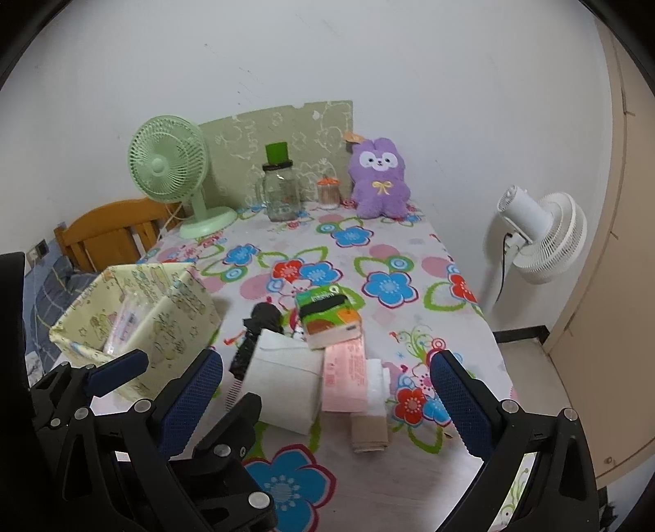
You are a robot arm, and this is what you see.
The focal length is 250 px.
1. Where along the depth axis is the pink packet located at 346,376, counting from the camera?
Looks like 214 mm.
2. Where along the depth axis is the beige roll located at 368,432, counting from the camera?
Looks like 183 mm.
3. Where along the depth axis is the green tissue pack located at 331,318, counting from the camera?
Looks like 240 mm.
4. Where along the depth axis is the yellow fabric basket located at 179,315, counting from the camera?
Looks like 236 mm.
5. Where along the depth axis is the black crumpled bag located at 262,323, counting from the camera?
Looks like 263 mm.
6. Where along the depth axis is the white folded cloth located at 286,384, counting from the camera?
Looks like 207 mm.
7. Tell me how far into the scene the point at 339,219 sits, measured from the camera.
It's about 563 mm away.
